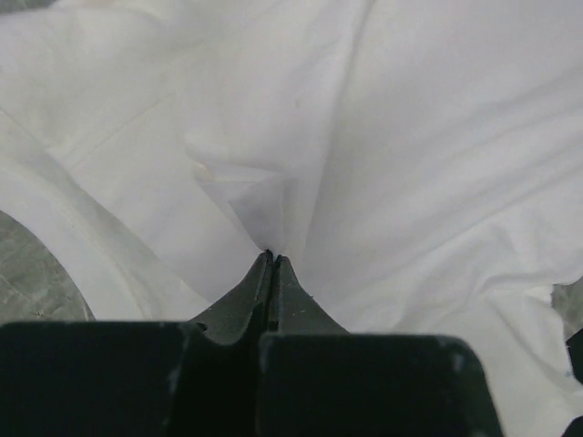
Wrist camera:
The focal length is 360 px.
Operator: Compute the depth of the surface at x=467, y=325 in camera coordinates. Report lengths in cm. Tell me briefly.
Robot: The distance from the camera to the surface at x=467, y=325 is 28.6 cm.
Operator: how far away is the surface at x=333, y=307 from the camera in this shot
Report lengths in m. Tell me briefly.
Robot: Seen from the camera, the surface at x=333, y=307 lies at a depth of 0.261 m.
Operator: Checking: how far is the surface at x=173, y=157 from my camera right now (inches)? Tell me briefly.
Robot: From the lens, the surface at x=173, y=157 is about 8.9 in away.
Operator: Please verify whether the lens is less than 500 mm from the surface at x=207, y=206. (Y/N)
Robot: Y.
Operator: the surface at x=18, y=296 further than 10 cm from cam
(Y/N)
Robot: Y.
